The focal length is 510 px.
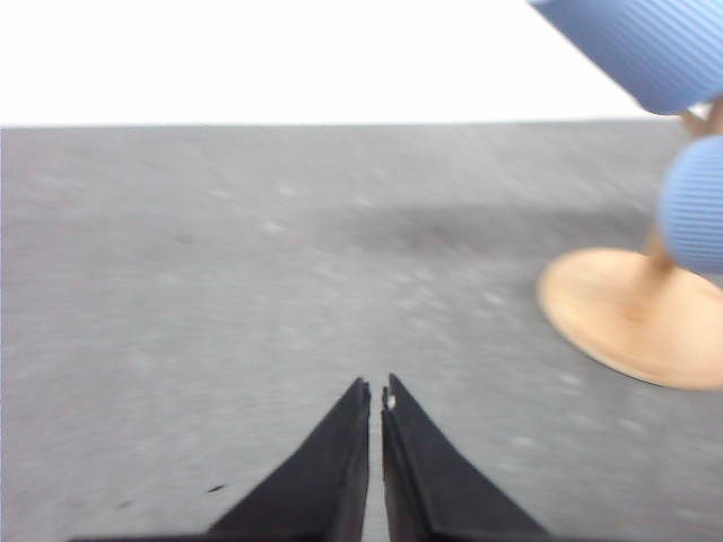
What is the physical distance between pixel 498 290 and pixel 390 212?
150 mm

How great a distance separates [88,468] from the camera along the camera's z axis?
0.278 meters

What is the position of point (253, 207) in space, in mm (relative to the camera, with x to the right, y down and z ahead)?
(-123, -63, 514)

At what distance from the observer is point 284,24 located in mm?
630

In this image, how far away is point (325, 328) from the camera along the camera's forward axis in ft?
1.237

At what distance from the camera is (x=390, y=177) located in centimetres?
58.5

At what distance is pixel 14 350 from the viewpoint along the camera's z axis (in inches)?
13.51

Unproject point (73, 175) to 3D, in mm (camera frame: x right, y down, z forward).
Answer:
(-318, -100, 544)

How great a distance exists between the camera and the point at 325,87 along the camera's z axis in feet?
2.245

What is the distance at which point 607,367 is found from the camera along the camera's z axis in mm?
361

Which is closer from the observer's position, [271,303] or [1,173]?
[271,303]

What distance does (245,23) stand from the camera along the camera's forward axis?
0.623 m

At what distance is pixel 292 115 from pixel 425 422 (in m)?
0.654

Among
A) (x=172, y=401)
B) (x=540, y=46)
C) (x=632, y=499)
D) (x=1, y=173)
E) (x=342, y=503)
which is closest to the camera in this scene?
(x=342, y=503)

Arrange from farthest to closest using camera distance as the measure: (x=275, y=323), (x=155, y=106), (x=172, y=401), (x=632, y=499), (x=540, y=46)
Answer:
(x=540, y=46)
(x=155, y=106)
(x=275, y=323)
(x=172, y=401)
(x=632, y=499)

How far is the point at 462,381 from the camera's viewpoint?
13.52 inches

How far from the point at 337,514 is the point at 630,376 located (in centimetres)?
33.5

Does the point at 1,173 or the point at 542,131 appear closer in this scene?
the point at 1,173

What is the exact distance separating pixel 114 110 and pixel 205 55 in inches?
5.32

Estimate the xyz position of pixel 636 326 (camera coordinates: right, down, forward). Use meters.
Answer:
(0.191, 0.042, 0.379)

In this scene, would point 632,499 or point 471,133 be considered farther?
point 471,133

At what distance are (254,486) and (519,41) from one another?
652 millimetres

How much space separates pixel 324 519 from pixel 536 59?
0.758m
